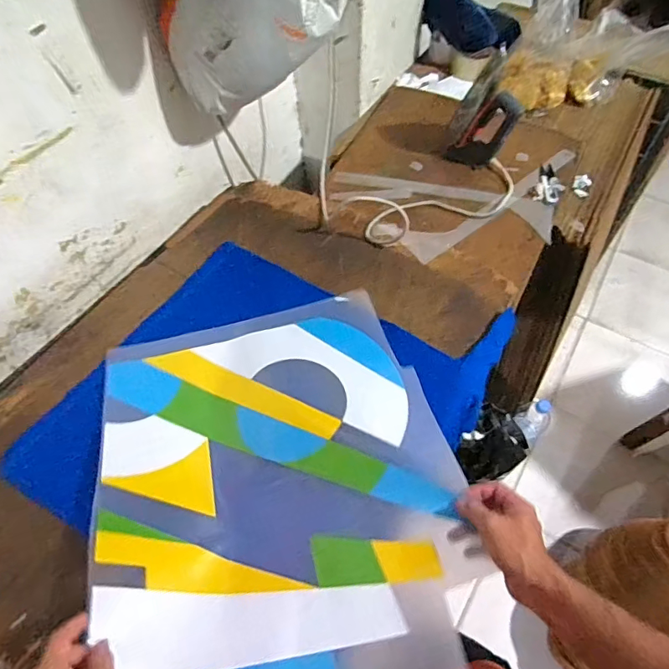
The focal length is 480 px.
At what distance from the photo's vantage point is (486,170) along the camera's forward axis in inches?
39.16

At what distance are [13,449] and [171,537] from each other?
27.2 cm

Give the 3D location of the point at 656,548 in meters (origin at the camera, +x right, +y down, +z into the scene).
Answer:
(0.710, 0.473, 1.044)

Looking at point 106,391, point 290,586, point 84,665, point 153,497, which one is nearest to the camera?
point 84,665

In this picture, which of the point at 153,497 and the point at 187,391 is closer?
the point at 153,497

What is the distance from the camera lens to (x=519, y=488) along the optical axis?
142.9cm

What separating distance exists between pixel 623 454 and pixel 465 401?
3.393 feet

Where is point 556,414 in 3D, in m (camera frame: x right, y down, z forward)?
(0.701, 0.253, 1.509)

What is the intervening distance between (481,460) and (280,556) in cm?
61.1

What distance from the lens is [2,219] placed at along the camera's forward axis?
0.711 m

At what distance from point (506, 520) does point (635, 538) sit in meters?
0.858

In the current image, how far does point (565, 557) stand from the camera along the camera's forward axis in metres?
1.295

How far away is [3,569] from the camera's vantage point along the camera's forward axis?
60.7 cm

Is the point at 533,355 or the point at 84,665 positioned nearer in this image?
the point at 84,665

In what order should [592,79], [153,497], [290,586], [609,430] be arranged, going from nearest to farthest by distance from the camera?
1. [290,586]
2. [153,497]
3. [592,79]
4. [609,430]

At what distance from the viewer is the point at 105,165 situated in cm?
82.1

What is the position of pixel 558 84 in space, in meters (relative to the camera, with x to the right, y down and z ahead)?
(0.503, -0.561, 1.092)

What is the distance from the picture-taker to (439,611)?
20.25 inches

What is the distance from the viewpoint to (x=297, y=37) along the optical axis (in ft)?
2.294

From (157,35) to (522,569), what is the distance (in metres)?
0.902

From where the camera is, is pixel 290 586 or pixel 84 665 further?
pixel 290 586

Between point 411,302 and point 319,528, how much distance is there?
40.8 cm

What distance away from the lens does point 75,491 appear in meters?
0.660
